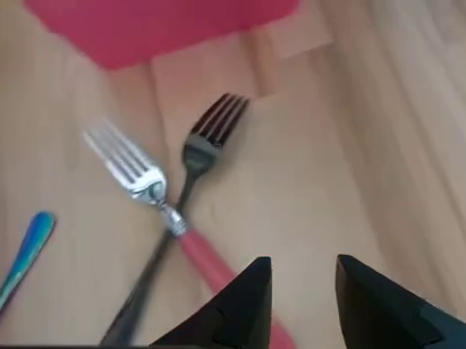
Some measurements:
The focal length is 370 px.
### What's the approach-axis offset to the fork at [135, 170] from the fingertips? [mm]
148mm

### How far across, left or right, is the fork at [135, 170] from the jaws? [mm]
105mm to the left

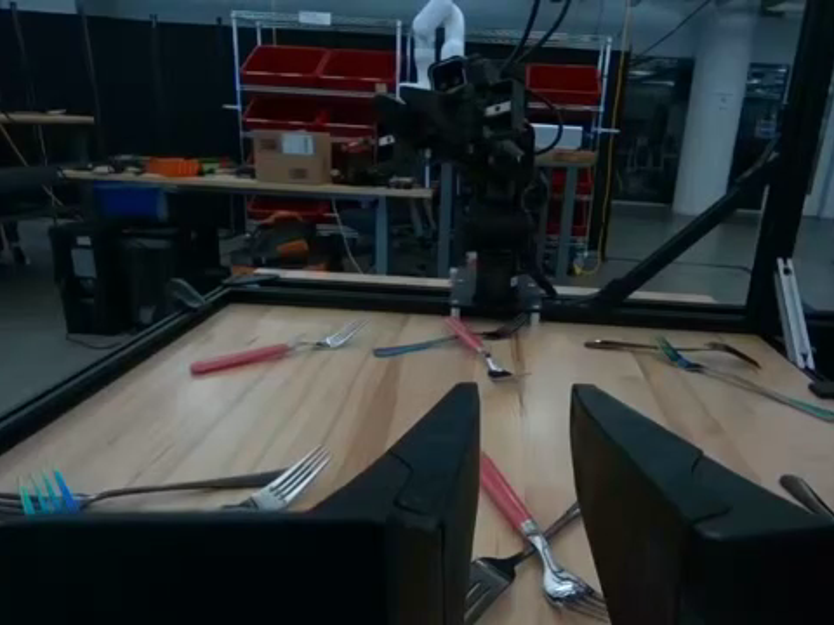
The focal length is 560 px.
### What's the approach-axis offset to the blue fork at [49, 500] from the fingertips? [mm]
201mm

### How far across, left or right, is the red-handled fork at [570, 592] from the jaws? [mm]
37mm to the right

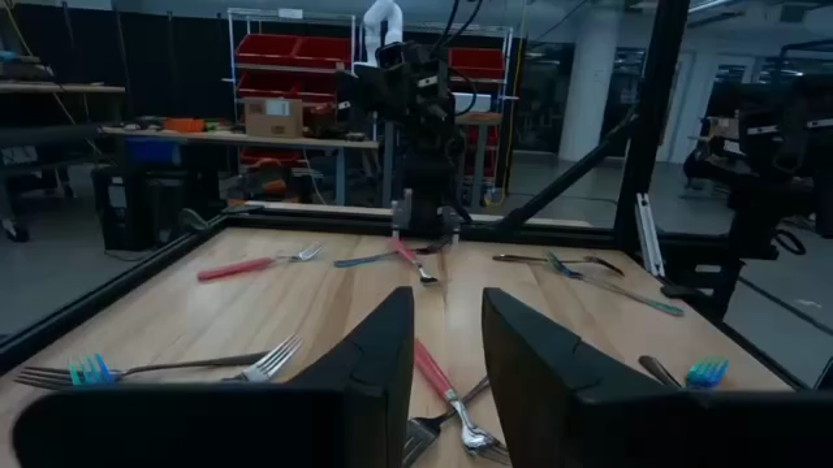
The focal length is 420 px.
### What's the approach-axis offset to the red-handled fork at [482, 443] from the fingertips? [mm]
147mm

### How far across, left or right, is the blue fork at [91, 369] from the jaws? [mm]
300mm to the left

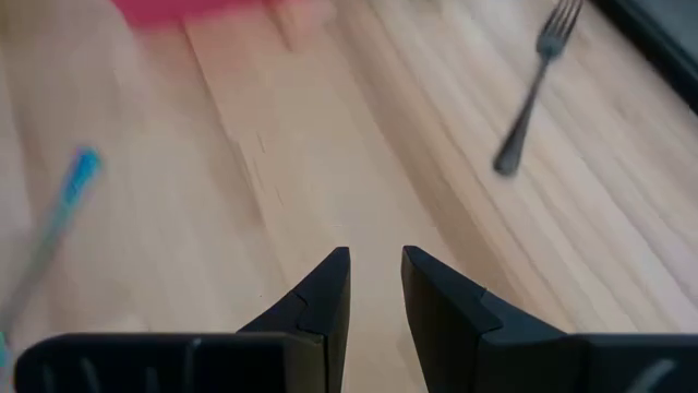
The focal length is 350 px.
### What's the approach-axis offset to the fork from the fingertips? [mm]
282mm

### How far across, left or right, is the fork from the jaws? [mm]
197mm to the right

